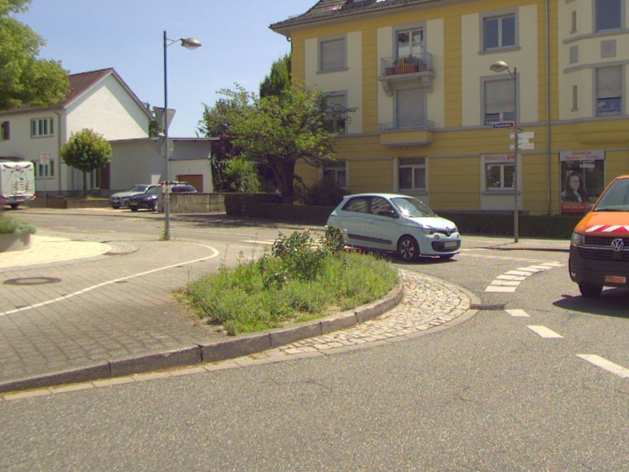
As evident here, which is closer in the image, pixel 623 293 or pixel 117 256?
pixel 623 293

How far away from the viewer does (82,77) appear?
46.8m

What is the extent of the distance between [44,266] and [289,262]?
434cm

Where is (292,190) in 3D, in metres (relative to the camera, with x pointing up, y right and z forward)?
(2.27, -1.12, 31.55)

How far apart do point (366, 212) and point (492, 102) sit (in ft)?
53.8

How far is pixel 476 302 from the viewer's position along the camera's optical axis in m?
8.99

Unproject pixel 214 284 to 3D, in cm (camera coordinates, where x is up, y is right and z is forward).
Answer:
(-56, -120, 737)

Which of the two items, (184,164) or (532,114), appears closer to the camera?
(532,114)

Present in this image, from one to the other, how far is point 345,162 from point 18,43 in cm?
1655

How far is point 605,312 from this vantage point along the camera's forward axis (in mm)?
8097

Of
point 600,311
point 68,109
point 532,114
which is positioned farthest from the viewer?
point 68,109

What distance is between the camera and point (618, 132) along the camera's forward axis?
2551 cm

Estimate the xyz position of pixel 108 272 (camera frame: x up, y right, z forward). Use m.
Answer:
(-0.54, -3.23, 9.72)

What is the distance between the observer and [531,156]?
27778mm

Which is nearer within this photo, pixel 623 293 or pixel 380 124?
pixel 623 293

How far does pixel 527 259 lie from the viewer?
14.1m

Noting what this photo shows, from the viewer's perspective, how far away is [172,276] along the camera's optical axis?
9375 millimetres

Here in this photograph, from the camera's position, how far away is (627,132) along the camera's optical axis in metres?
25.4

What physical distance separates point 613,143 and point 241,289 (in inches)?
928

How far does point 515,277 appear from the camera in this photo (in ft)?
36.8

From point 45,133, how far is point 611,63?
38.5 m

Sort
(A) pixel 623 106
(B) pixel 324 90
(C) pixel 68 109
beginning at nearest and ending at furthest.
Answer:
(A) pixel 623 106 → (B) pixel 324 90 → (C) pixel 68 109

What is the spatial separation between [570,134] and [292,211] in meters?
13.0
